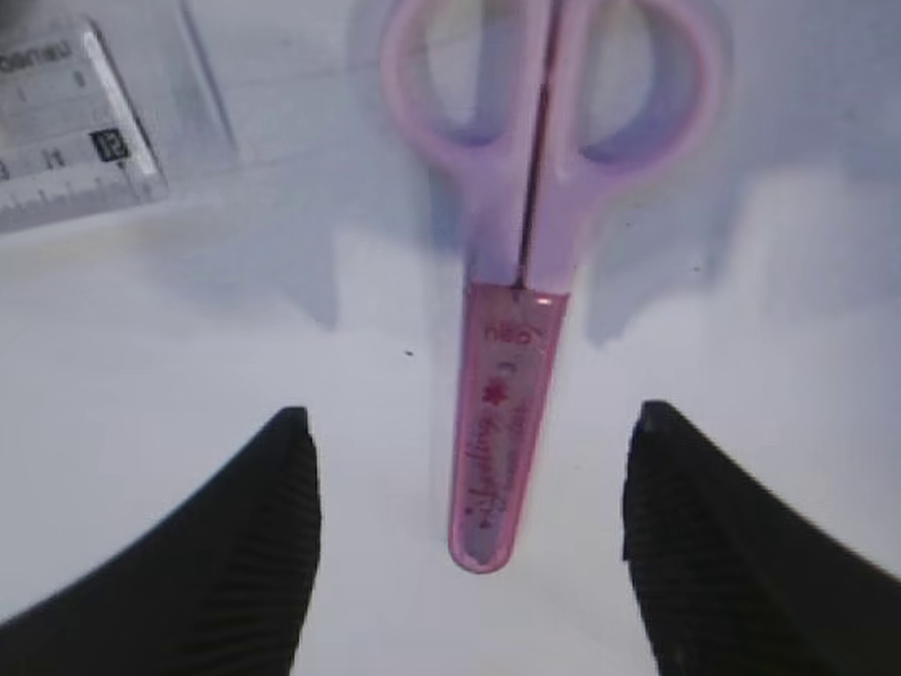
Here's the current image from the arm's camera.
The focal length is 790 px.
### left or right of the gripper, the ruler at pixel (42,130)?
My answer: left.

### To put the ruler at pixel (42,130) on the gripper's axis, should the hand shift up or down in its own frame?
Shift up.

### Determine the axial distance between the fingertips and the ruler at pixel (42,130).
It's 2.5 centimeters.

